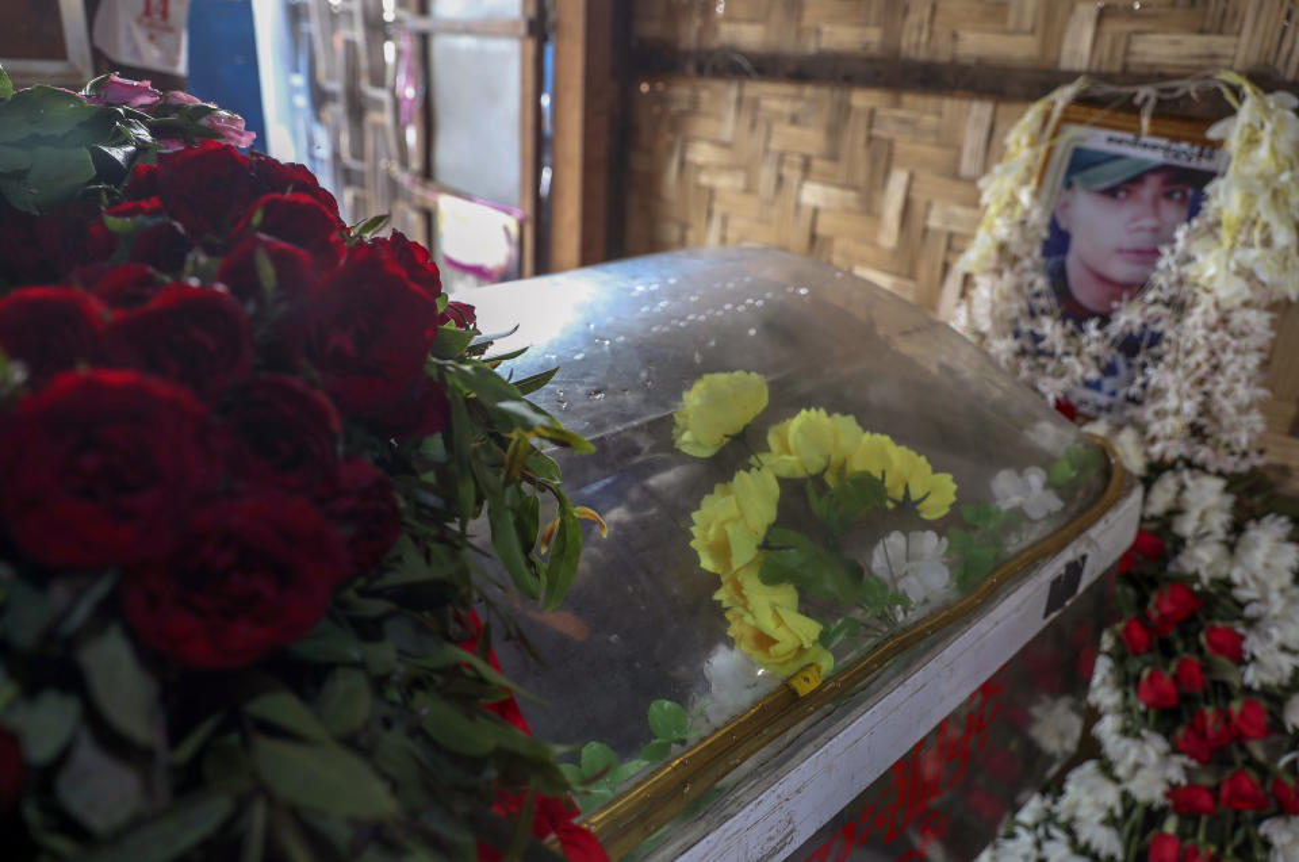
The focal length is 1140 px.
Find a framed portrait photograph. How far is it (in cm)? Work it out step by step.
Location: (1118, 203)
Endpoints: (1061, 317), (1156, 122)
Size in the image = sqrt((1156 - 1061)^2 + (317 - 122)^2) = 217 px
True size ≈ 30.9 cm
Distance from the camera = focal length * true size / size in the image = 1140 * 30.9 / 217 = 162.3 cm
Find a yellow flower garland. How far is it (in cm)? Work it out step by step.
Location: (755, 514)
Endpoints: (728, 633), (863, 433)
Size in the image = sqrt((863 - 728)^2 + (633 - 433)^2) = 241 px
True size ≈ 20.2 cm
Distance from the camera = focal length * true size / size in the image = 1140 * 20.2 / 241 = 95.6 cm
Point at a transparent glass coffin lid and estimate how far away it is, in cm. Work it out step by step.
Location: (771, 498)
Endpoints: (501, 644), (993, 368)
Size in the image = sqrt((993 - 501)^2 + (644 - 368)^2) = 564 px
True size ≈ 51.0 cm
Distance from the camera = focal length * true size / size in the image = 1140 * 51.0 / 564 = 103.1 cm
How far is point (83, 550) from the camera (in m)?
0.523
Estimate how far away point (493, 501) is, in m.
0.733
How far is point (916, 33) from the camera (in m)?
1.853
